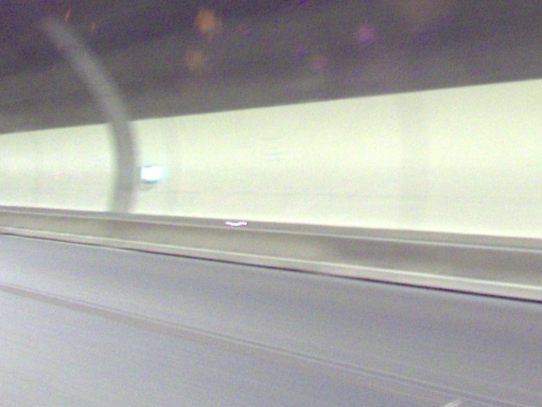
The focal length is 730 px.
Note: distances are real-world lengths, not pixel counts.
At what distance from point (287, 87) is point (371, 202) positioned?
12.7 ft

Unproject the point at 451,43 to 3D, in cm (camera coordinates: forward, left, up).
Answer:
(1421, -360, 312)

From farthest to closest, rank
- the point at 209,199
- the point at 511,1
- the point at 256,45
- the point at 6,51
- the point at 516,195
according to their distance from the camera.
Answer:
the point at 6,51 → the point at 209,199 → the point at 256,45 → the point at 516,195 → the point at 511,1

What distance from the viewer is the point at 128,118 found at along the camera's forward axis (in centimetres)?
2540

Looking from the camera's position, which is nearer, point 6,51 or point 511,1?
point 511,1

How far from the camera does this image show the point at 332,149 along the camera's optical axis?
17983 mm

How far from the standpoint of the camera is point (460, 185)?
48.8ft

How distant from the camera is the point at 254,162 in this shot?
2044 centimetres

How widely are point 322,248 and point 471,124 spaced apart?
19.5ft

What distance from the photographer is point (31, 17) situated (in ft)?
81.3

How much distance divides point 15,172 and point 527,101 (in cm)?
2527

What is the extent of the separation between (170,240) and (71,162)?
17050 millimetres

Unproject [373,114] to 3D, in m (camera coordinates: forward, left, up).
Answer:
(16.70, -2.37, 1.99)

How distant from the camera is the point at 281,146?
64.1 feet

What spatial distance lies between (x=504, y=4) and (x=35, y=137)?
22.9m

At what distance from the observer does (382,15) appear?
15053mm

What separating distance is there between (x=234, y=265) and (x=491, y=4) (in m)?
6.65

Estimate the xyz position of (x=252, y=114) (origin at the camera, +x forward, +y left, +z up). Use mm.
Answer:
(20162, 438, 2340)

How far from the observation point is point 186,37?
2038 centimetres

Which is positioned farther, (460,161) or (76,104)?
(76,104)

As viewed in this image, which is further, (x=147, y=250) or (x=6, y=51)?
(x=6, y=51)

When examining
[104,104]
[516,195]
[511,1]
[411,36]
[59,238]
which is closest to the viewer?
[511,1]

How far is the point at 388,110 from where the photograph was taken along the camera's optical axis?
1626 cm
